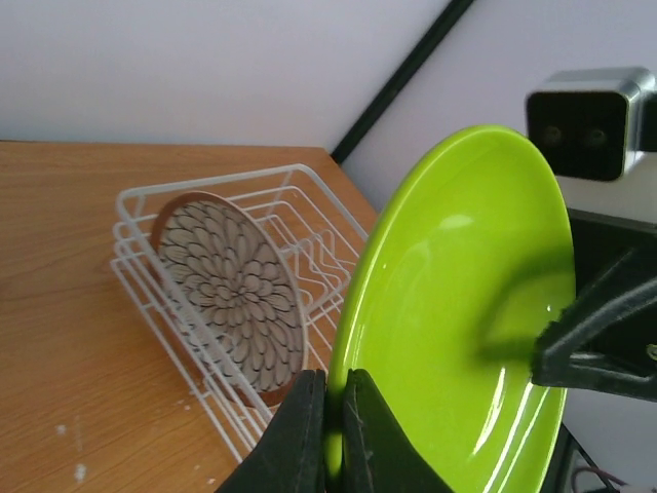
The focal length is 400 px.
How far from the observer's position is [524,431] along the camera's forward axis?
0.18 metres

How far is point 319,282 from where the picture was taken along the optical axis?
63.0cm

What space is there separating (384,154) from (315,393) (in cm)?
90.6

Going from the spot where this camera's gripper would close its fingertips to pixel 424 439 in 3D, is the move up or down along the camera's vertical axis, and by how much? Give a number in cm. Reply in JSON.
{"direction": "down", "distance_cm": 3.3}

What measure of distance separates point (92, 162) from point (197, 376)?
31.5cm

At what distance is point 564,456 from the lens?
0.72 metres

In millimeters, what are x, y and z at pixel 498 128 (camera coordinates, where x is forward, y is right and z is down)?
(120, 52, -36)

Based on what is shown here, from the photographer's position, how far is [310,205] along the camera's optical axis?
75.7cm

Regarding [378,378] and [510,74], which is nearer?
[378,378]

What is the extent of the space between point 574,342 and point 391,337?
64 mm

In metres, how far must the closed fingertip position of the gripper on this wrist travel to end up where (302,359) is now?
0.25

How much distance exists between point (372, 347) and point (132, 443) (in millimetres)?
326

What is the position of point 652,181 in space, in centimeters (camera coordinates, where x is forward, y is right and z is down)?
(16.7, 13.7, -2.8)

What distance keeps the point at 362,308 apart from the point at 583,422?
89.5cm

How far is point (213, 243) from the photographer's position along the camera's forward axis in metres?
0.38

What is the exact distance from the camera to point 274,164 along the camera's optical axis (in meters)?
0.78

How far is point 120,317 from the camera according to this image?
41.5 cm

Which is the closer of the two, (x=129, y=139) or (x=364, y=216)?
(x=129, y=139)

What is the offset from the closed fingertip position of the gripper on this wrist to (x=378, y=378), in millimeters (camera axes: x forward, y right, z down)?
(31, 15, 6)

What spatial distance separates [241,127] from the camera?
0.72 m

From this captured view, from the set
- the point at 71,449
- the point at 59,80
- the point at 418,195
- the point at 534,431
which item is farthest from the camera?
the point at 59,80

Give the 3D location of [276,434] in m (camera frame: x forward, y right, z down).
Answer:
(0.062, -0.008, 0.029)

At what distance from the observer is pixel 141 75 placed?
519 millimetres

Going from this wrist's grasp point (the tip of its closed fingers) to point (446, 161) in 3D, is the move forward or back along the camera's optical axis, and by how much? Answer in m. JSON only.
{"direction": "forward", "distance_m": 0.019}

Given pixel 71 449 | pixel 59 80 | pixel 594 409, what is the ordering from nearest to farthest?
1. pixel 71 449
2. pixel 59 80
3. pixel 594 409

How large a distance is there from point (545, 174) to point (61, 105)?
54.9 cm
